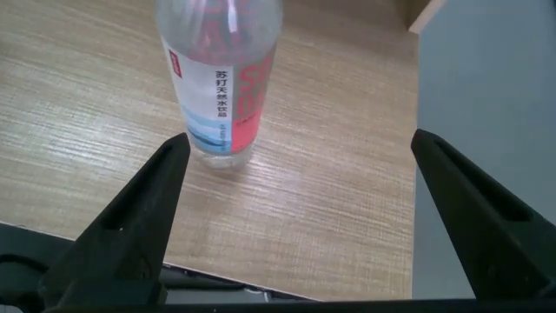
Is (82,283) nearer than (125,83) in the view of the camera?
Yes

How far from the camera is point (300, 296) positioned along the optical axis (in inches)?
9.62

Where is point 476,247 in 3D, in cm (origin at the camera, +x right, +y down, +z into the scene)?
(5.9, 2.7, 8.3)

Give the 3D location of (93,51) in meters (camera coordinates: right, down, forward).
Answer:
(-0.180, -0.102, 0.277)

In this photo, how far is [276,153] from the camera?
10.99 inches

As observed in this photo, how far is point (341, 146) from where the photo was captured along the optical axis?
300 mm

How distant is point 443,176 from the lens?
100 millimetres

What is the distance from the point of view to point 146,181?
9.1 cm

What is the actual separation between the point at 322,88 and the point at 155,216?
0.267m

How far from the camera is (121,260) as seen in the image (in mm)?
66

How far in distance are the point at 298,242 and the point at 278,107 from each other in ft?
0.448

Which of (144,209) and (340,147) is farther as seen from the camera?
(340,147)

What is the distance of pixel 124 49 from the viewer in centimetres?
28.2

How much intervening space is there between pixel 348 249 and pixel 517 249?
0.685 ft

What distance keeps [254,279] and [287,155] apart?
0.117m

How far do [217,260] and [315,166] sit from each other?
127 millimetres

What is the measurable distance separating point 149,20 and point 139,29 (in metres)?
0.016

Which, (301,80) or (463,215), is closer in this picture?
(463,215)

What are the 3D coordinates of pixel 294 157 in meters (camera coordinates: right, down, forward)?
(0.017, 0.002, 0.282)

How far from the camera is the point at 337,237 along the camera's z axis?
26.8 cm

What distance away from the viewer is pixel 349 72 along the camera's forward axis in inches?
13.17

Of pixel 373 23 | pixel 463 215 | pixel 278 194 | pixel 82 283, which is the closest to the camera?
pixel 82 283

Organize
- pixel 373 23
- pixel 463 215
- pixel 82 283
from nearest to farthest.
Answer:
1. pixel 82 283
2. pixel 463 215
3. pixel 373 23
